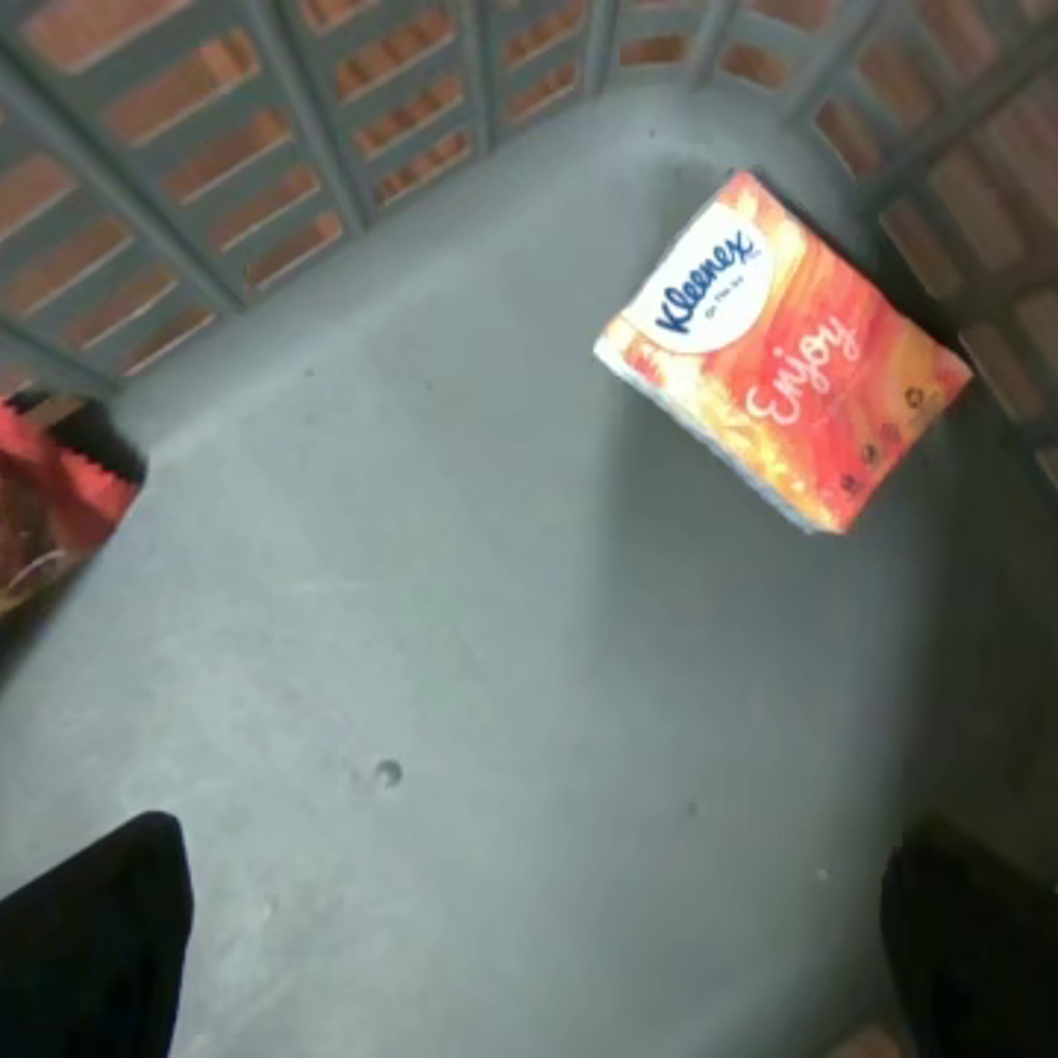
[request] Tell me if the packet at x=756, y=339 would slide into a 10 centimetres opening without touching the sides. Answer yes or no.
[reply] yes
